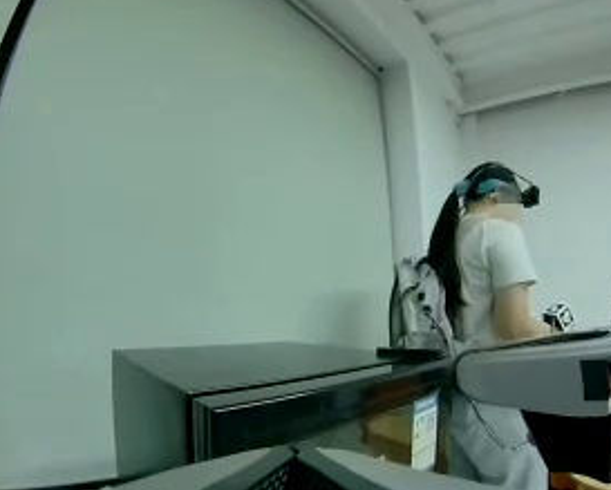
[INFO] camera range gap the point at (280, 61) over the fridge at (256, 385): 44 in.
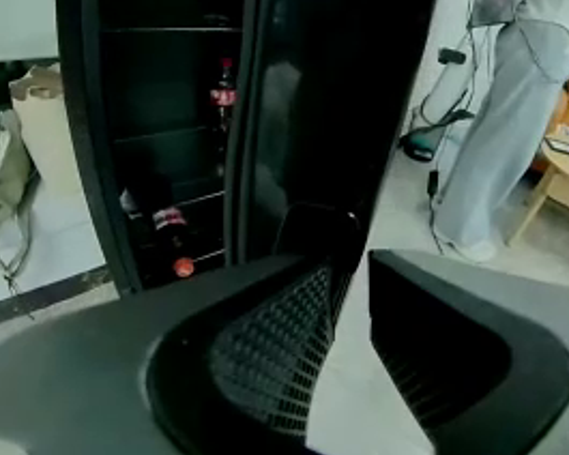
[INFO] camera range gap the point at (516, 262) over the point at (559, 196): 10 in.
